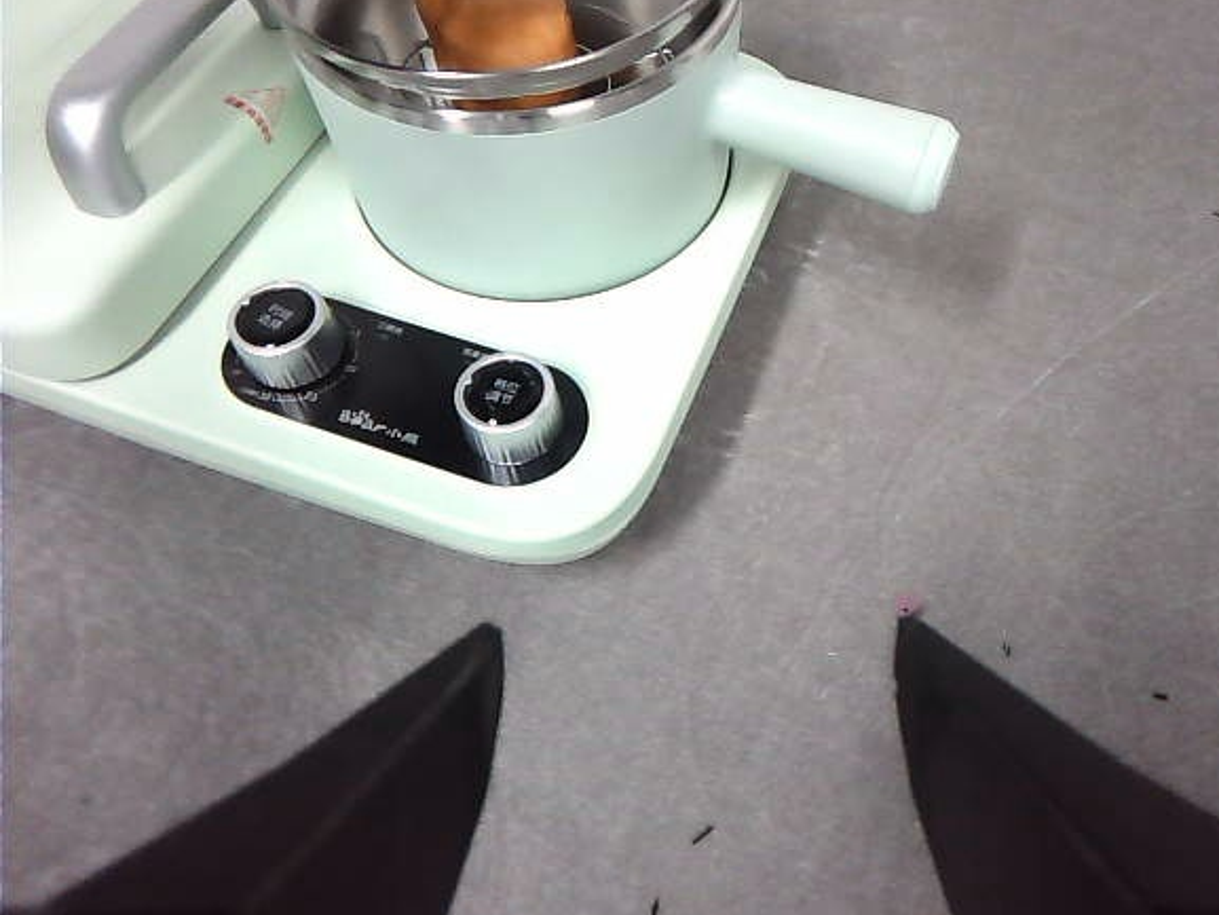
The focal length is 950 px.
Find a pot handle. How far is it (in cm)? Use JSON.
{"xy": [879, 151], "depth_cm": 31.1}
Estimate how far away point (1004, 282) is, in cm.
43.3
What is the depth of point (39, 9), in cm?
39.8
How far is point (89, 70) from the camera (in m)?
0.32
